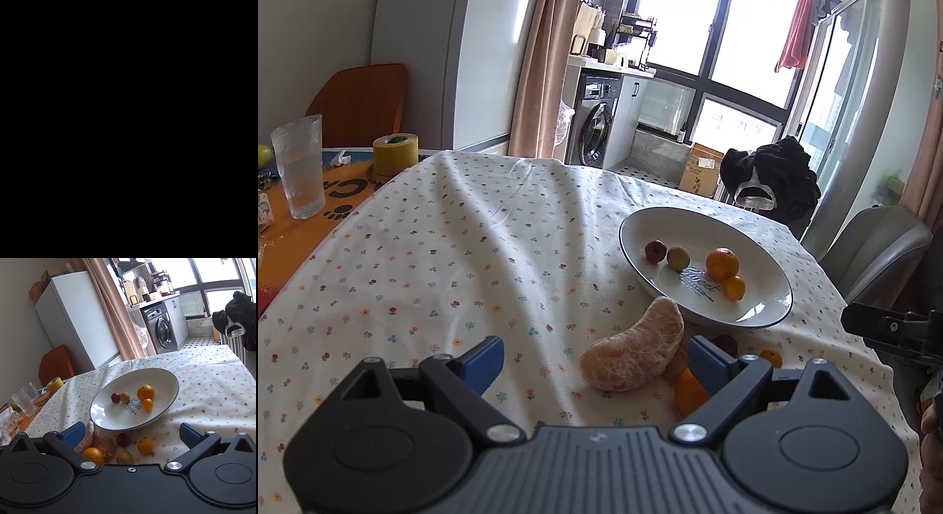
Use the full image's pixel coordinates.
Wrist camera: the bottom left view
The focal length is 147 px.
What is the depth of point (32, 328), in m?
1.166
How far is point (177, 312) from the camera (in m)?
2.203
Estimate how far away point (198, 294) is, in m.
2.101
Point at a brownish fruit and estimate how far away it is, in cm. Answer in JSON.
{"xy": [123, 456], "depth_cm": 21.6}
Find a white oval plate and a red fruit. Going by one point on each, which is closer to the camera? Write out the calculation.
White oval plate: at (168, 383), depth ≈ 32.8 cm
Red fruit: at (123, 439), depth ≈ 25.6 cm
Compare the depths: 25.6 < 32.8
Closer: red fruit
